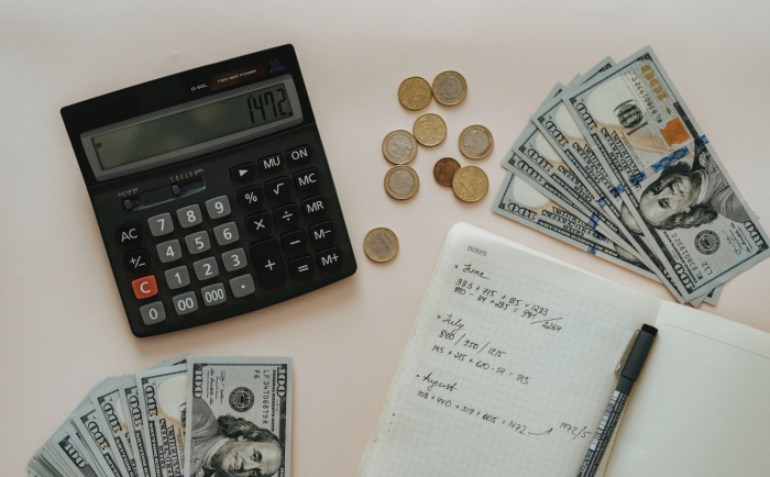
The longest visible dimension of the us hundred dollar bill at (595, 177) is 16.0 centimeters.
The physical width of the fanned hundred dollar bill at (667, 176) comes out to 7.3 centimeters.
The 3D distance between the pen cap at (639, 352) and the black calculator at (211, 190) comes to 28.5 centimeters.
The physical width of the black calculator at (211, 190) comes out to 15.8 centimeters.
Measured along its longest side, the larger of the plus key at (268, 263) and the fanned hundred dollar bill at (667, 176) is the fanned hundred dollar bill.
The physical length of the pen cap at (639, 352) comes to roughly 3.5 centimeters.
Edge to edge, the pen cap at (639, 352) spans 1.0 centimeters.
